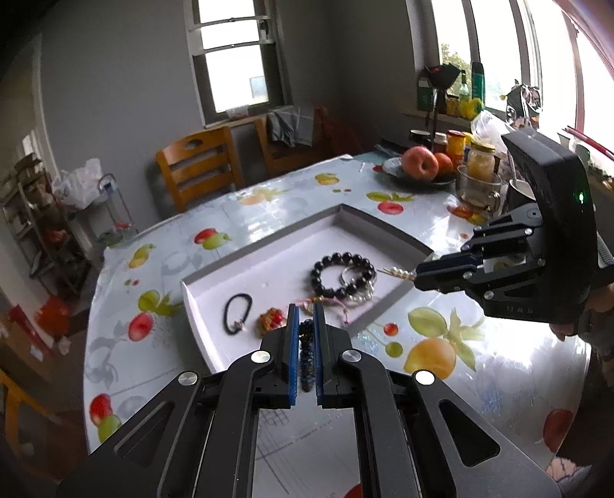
What distance is the spot at pixel 307,187 from the camera at? Answer in cm. Leave out the unit.
57.4
What distance is the spot at pixel 375,104 from the camera at? Answer in cm. Leave out the unit.
109.8
What distance is the spot at pixel 105,288 from the camera at? Answer in cm. Leave out the unit.
35.3
What distance is the spot at pixel 424,213 from the camera at? Answer in cm. Leave out the unit.
42.8
What distance is the spot at pixel 290,385 from the camera at? Answer in cm. Leave out the unit.
6.8
